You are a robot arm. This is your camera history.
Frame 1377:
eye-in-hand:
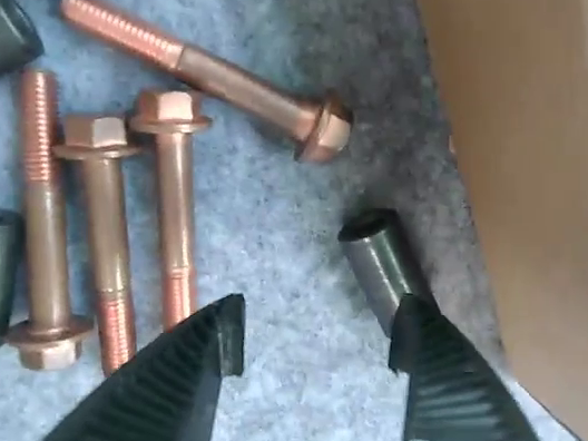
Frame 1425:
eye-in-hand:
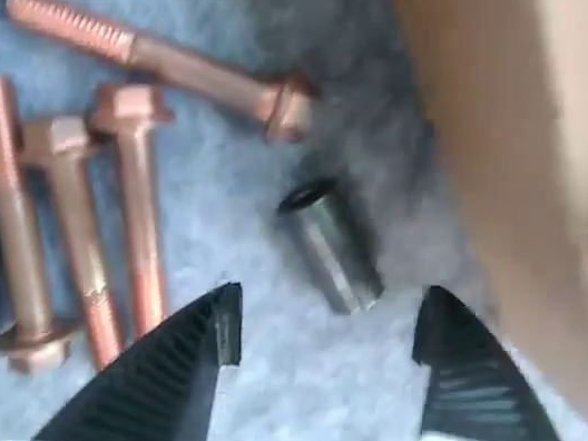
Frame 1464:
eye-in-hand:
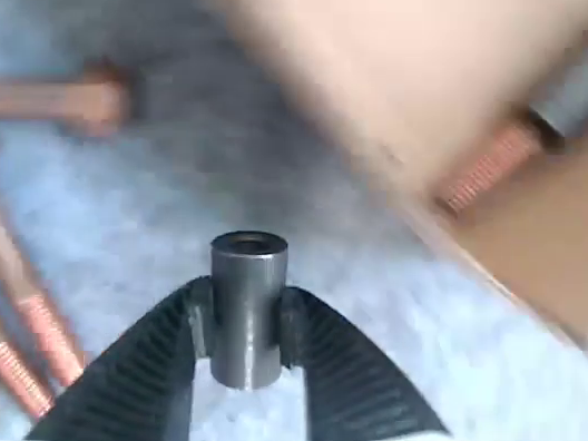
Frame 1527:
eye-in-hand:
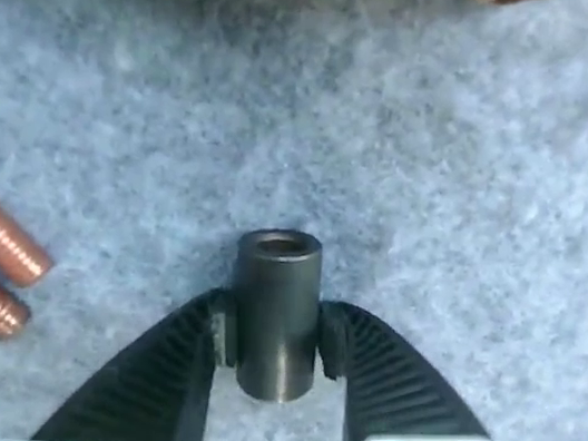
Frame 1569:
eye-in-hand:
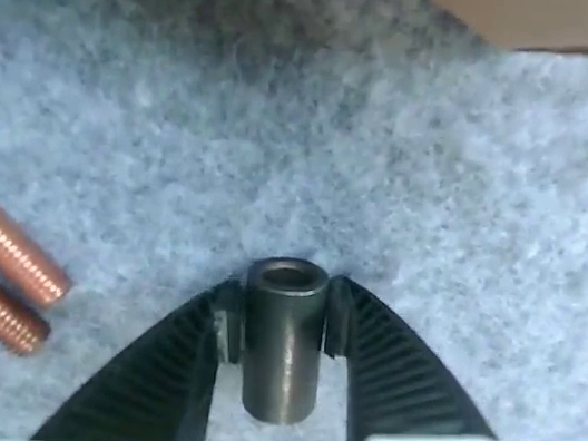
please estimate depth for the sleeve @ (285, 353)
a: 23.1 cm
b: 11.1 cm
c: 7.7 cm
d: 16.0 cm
b
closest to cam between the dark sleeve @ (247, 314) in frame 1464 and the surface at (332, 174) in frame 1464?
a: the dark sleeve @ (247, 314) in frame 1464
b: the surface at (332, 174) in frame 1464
a
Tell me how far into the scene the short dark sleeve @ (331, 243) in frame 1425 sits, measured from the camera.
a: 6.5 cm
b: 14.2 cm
b
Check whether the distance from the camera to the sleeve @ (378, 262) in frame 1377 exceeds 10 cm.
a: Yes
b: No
a
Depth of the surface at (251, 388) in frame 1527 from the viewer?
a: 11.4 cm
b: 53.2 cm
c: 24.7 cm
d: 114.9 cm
a
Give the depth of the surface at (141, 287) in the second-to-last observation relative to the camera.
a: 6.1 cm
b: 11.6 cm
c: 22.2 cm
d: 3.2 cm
b
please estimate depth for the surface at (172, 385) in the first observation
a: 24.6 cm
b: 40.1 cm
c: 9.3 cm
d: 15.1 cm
c
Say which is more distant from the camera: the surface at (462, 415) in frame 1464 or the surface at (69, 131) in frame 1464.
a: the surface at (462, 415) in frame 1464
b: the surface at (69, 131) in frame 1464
a
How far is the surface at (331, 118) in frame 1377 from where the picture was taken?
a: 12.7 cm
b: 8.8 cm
a
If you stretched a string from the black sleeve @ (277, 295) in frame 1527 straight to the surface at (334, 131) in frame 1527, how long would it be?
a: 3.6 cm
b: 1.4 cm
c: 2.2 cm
a
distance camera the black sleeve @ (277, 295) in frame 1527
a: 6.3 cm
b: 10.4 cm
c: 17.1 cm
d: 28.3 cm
b
